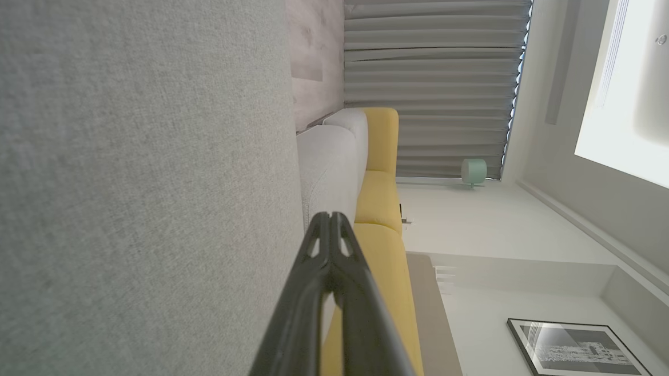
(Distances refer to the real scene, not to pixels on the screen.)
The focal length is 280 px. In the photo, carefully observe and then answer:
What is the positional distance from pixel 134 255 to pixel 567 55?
3847 millimetres

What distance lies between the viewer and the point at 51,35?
0.09 m

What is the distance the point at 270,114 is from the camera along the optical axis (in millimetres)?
267

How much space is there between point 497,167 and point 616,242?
1655 mm

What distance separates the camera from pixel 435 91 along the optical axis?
3.33 meters

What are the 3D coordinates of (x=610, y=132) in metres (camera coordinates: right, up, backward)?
(2.338, 0.475, -2.334)

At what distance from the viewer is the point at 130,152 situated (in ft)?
0.39

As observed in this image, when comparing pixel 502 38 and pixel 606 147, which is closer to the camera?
pixel 606 147

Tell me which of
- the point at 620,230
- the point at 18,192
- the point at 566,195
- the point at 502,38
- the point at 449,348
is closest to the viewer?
the point at 18,192

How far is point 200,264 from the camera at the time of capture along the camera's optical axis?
6.47 inches

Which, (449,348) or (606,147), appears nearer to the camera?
(449,348)

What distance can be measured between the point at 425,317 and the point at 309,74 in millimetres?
1597

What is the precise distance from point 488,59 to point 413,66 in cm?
81.6

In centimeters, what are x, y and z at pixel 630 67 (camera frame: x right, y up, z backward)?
(238.9, 97.4, -219.3)

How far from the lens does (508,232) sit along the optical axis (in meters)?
2.27

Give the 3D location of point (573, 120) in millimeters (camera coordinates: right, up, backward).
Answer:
(2292, 646, -2670)

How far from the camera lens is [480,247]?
2050 mm

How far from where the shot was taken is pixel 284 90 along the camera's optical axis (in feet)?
1.05

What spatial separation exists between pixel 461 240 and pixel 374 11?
263.1 centimetres

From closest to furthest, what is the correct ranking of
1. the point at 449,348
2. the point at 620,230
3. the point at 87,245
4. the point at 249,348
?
the point at 87,245 → the point at 249,348 → the point at 449,348 → the point at 620,230

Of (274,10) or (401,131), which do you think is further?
(401,131)

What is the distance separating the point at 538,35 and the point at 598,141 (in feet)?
4.35

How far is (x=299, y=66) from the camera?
5.227 ft
